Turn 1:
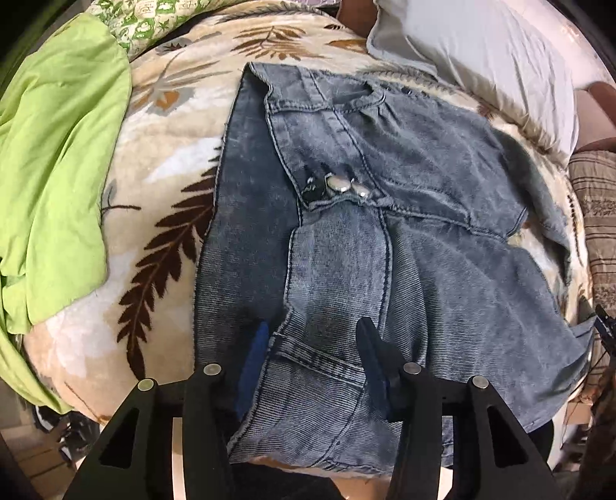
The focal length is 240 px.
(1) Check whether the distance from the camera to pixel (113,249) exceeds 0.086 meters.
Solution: Yep
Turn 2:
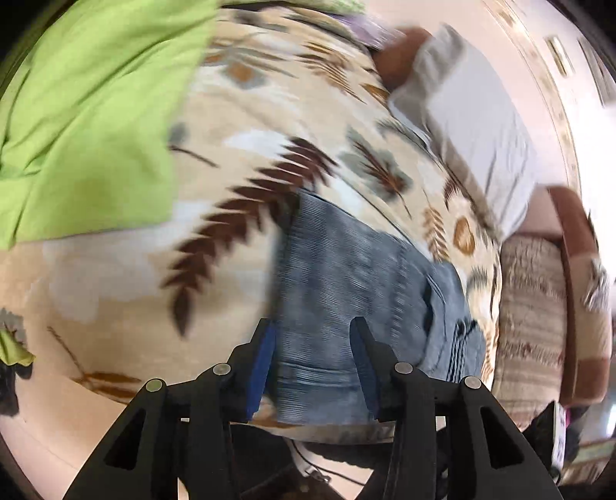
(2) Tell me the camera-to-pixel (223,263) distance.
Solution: Maybe 0.166 meters.
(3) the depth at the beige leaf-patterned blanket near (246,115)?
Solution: Depth: 0.204 meters.
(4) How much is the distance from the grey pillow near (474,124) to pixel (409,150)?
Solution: Close to 0.200 meters.
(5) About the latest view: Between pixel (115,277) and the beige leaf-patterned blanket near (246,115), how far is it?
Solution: I get 0.188 meters.
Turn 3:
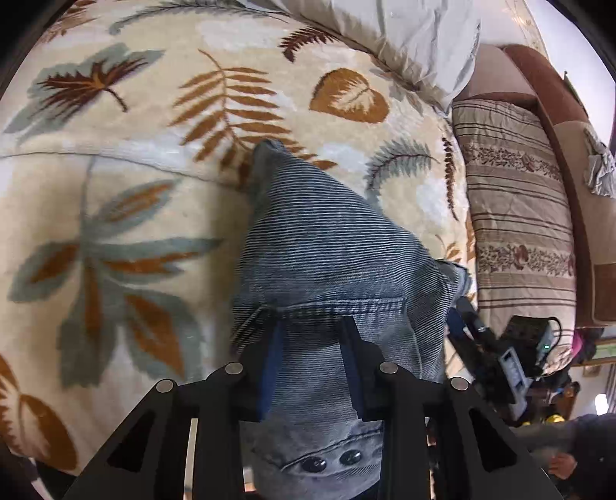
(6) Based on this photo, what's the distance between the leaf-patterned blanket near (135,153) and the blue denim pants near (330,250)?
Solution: That's roughly 0.150 meters.
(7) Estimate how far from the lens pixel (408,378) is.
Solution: About 0.072 meters.
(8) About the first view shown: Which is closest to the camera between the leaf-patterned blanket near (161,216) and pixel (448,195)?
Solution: The leaf-patterned blanket near (161,216) is nearer the lens.
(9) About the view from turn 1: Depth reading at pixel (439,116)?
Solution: Around 0.263 meters.
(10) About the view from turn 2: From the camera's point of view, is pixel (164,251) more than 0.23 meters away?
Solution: Nope
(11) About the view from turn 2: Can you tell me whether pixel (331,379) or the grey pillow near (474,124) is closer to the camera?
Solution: That would be pixel (331,379).
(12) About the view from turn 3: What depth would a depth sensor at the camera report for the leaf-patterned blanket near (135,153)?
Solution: 0.122 meters.
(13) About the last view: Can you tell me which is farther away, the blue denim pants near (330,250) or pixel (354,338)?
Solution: The blue denim pants near (330,250), I'd say.
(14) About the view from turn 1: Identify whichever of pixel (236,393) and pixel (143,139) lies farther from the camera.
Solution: Pixel (143,139).
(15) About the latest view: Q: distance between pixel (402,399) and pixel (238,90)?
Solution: Close to 0.254 meters.
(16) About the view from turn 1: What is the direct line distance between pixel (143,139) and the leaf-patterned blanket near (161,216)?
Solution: About 0.112 meters apart.
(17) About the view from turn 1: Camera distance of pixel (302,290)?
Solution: About 0.144 meters from the camera.
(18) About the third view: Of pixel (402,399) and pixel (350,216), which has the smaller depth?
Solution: Closer: pixel (402,399)
